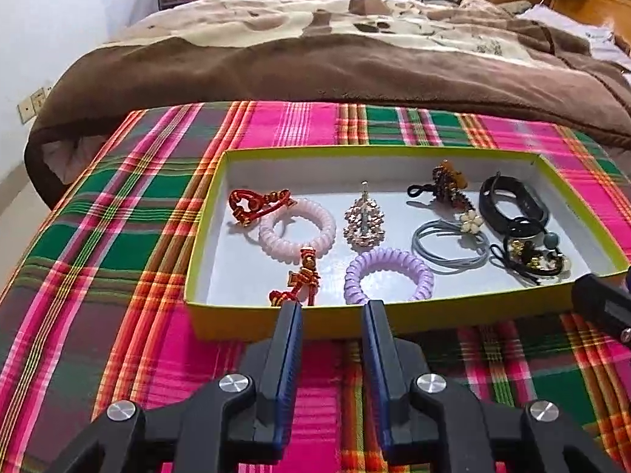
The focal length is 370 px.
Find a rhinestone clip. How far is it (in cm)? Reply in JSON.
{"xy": [363, 223], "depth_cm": 25.9}
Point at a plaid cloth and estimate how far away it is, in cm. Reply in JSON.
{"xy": [98, 276], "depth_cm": 21.4}
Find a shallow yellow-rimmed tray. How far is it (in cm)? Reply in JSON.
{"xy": [383, 153], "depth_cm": 29.6}
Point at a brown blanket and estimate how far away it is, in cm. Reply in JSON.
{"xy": [341, 58], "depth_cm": 76.4}
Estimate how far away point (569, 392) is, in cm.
16.5
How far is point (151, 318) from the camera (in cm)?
19.4
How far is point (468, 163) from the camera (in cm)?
30.6
